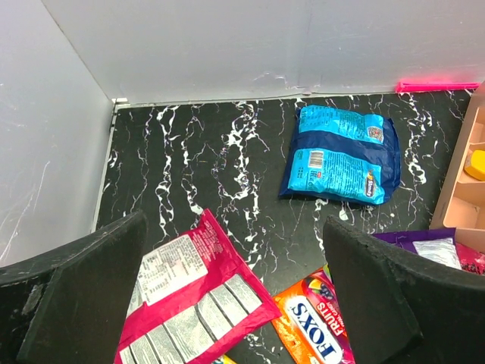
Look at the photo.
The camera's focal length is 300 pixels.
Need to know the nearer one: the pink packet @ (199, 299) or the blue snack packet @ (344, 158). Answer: The pink packet
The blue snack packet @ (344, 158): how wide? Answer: About 184 mm
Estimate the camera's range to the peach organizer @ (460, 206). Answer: About 476 mm
